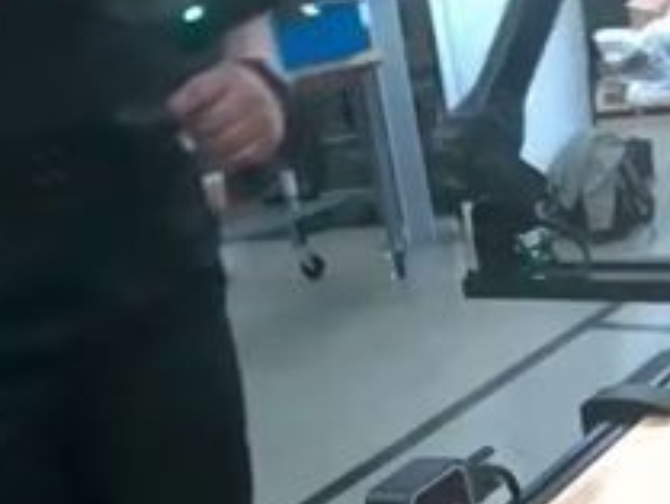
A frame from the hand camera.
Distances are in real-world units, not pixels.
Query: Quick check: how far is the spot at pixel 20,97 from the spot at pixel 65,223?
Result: 88 mm
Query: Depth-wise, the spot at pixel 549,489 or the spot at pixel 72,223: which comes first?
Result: the spot at pixel 549,489
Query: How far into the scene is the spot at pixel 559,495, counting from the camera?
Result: 529 mm
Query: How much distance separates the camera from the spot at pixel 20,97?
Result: 730 mm
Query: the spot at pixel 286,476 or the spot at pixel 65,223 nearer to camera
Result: the spot at pixel 65,223
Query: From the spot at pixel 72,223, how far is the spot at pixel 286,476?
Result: 2143 mm
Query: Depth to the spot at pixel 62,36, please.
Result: 733 mm
